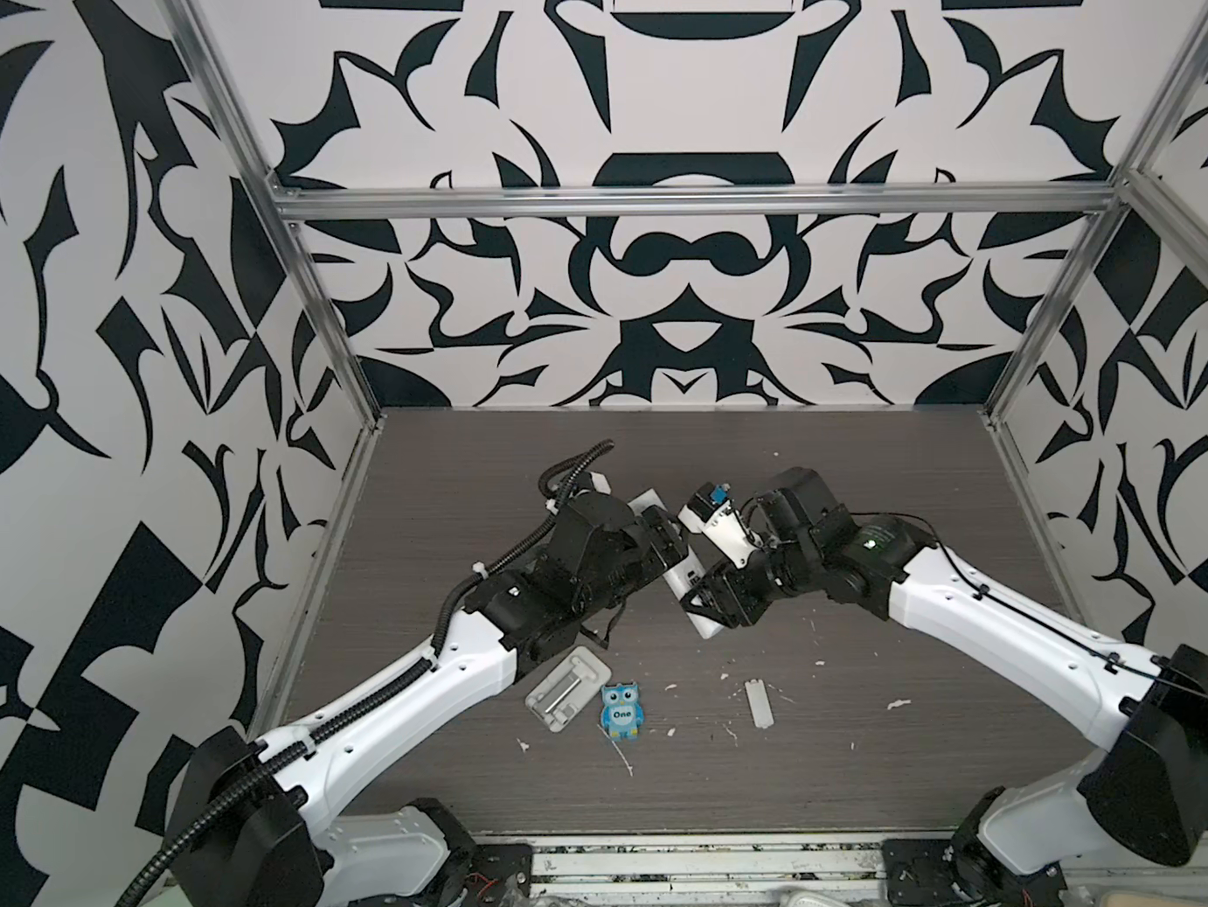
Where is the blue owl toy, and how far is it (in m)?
(622, 713), 0.857 m
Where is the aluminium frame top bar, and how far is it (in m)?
(284, 200), 0.936 m
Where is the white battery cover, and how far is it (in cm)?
(567, 689), 87.7 cm
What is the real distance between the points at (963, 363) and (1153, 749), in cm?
91.1
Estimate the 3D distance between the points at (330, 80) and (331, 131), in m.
0.068
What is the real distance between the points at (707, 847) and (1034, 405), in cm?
91.9
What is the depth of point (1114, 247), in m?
0.984
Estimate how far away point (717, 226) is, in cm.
100.0
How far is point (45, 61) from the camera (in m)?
0.613
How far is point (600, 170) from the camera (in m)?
0.935
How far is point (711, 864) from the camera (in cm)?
76.5
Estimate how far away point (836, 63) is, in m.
0.826
